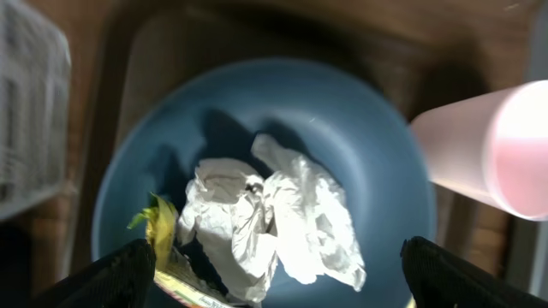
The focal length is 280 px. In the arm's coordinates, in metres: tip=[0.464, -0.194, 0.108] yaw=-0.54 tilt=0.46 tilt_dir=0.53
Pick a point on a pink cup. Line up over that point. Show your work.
Pink cup: pixel (482, 135)
Where the gripper would land: (247, 205)
Error right in the image ≈ 0.124 m
Error up in the image ≈ 0.042 m
Image right, in the arm's axes = (cos(yaw), sin(yaw)) = (cos(-0.54), sin(-0.54)) = (0.858, -0.514)
Image up, in the arm's axes = (-sin(yaw), cos(yaw)) = (0.514, 0.858)
Move = error right × image right + error up × image up = 0.124 × (0.858, -0.514) + 0.042 × (0.514, 0.858) = (0.128, -0.028) m
Goal = tip + move = (0.464, -0.194) + (0.128, -0.028) = (0.592, -0.222) m
Distance to move = √(0.128² + (-0.028)²) = 0.131 m
Lined up before the move (within 0.02 m)? 0.131 ≥ 0.02, so no
